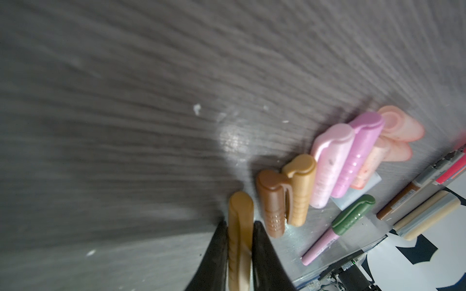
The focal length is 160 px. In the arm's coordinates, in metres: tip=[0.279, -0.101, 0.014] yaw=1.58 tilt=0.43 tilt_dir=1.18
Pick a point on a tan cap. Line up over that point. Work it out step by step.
Tan cap: at (241, 227)
Going straight down, the gripper lands at: (237, 233)
Gap right in the picture: about -0.002 m
Gap up in the picture: about 0.019 m
Picture right, in the arm's axes = (cos(yaw), sin(yaw)) = (cos(1.58), sin(1.58)) = (-0.009, 1.000)
Picture up, in the arm's axes = (-sin(yaw), cos(yaw)) = (-1.000, -0.009)
Move = gap right * picture right + gap up * picture up = -0.002 * (-0.009, 1.000) + 0.019 * (-1.000, -0.009) = (-0.019, -0.002) m
Target = tip + move = (0.279, -0.101) + (-0.019, -0.002) = (0.260, -0.103) m
Length of the move = sqrt((-0.019)^2 + (-0.002)^2) = 0.019 m
Lined up before the move (within 0.02 m)? 0.019 < 0.02, so yes
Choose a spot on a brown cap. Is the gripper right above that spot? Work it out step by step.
Brown cap: at (270, 204)
Going straight down, the gripper lands at: (237, 233)
Gap right in the picture: about 0.014 m
Gap up in the picture: about 0.027 m
Picture right, in the arm's axes = (cos(yaw), sin(yaw)) = (cos(1.58), sin(1.58)) = (-0.009, 1.000)
Picture up, in the arm's axes = (-sin(yaw), cos(yaw)) = (-1.000, -0.009)
Move = gap right * picture right + gap up * picture up = 0.014 * (-0.009, 1.000) + 0.027 * (-1.000, -0.009) = (-0.027, 0.014) m
Target = tip + move = (0.279, -0.101) + (-0.027, 0.014) = (0.252, -0.087) m
Length of the move = sqrt((-0.027)^2 + 0.014^2) = 0.030 m
Lined up (within 0.02 m)? 0.030 >= 0.02, so no
